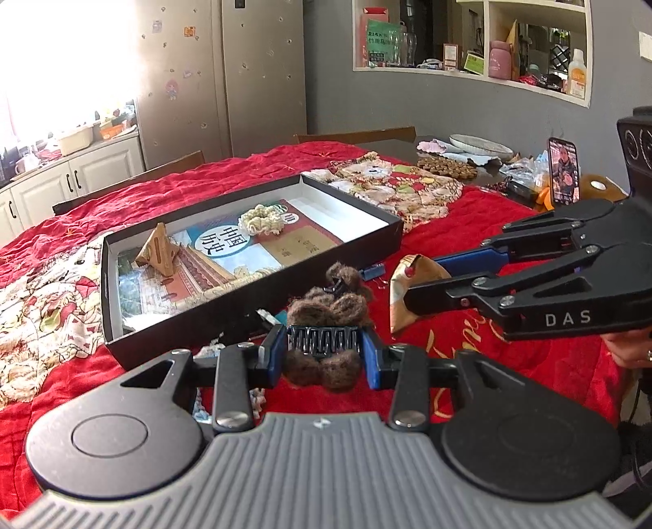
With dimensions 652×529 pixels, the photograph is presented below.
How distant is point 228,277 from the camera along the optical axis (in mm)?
306

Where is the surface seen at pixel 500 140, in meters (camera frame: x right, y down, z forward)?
(0.594, -0.397, 0.834)

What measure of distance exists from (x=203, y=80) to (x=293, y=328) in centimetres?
148.0

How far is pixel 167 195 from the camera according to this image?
507 mm

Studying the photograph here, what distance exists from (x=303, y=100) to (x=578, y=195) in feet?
4.856

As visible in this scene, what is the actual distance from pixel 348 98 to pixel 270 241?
1300mm

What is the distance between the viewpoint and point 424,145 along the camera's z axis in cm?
82.2

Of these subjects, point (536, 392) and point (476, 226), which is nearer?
point (536, 392)

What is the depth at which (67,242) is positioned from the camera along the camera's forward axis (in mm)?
390

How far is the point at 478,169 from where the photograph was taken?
69.5 centimetres

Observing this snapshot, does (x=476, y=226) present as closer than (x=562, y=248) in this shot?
No

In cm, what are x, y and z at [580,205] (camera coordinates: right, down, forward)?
(18.2, -3.8, 15.4)

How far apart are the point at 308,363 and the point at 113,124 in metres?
1.984

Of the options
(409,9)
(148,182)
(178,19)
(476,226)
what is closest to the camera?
(476,226)

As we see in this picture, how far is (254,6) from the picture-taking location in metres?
1.108

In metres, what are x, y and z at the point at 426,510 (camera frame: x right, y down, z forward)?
(0.016, 0.040, 0.033)

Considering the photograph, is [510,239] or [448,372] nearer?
[448,372]

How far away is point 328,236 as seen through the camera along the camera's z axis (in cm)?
37.2

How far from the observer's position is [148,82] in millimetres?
1039

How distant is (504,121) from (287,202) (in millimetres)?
823

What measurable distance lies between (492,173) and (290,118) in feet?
3.974

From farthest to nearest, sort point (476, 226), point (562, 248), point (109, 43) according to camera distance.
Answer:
point (109, 43), point (476, 226), point (562, 248)

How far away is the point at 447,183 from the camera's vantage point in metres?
0.540
